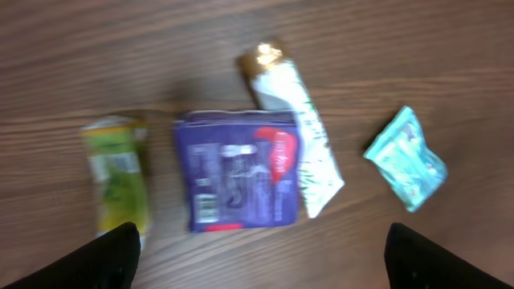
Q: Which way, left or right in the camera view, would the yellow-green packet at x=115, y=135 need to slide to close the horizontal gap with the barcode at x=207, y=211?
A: right
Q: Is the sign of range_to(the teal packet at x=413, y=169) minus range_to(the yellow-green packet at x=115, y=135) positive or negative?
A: positive
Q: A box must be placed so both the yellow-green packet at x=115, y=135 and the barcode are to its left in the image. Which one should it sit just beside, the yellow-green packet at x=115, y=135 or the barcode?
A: the barcode
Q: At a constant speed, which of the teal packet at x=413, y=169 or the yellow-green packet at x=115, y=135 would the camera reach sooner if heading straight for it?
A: the yellow-green packet
